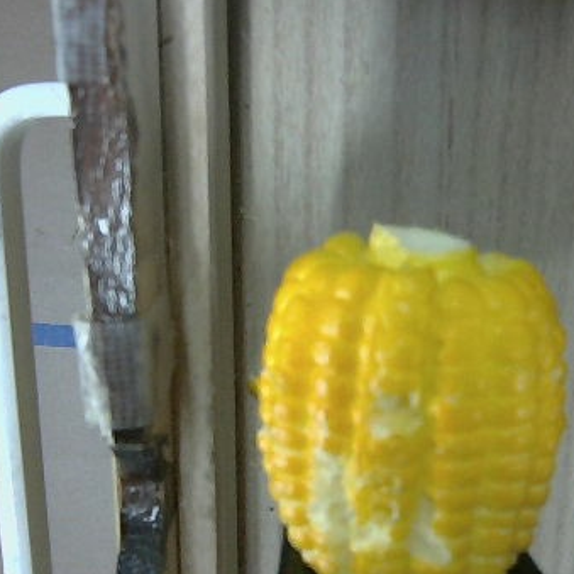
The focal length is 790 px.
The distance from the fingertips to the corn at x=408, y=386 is 6.6 centimeters.
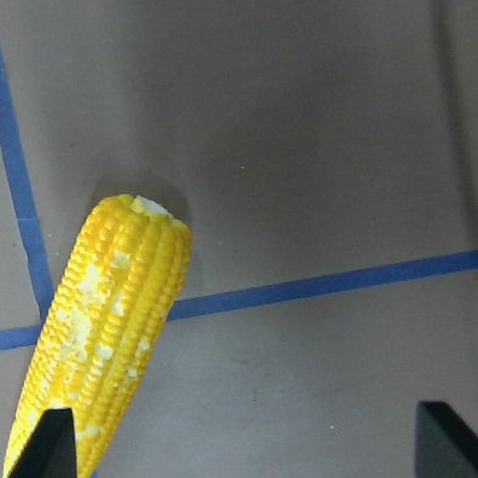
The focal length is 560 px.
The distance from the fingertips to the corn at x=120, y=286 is 8.9 centimeters.
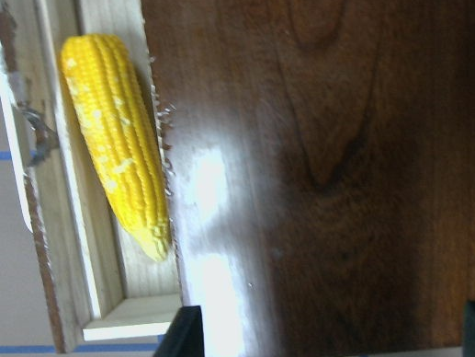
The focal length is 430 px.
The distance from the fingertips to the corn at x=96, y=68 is 24.2 centimeters.
